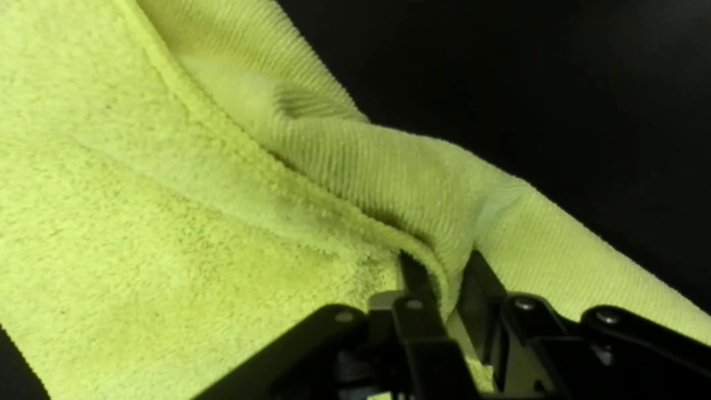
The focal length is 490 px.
distance from camera to the point at (272,122)?
Answer:
5.8 inches
Depth to the point at (189,30), please.
Answer:
6.5 inches
For this image, determine the depth of the towel near (121,273).
Answer:
7.6 inches
What's the depth of the point at (252,122) in this frame?
Answer:
5.8 inches
Is the point at (113,56) more in the foreground than the point at (74,284)?
Answer:
yes
what depth is the point at (103,178) at
Answer:
7.2 inches
Tell me the distance from the viewpoint to the point at (93,294).
Answer:
7.7 inches
What's the as-the-crow-flies distance from the point at (74,284) to the towel near (121,273)?
Answer:
0.9 inches
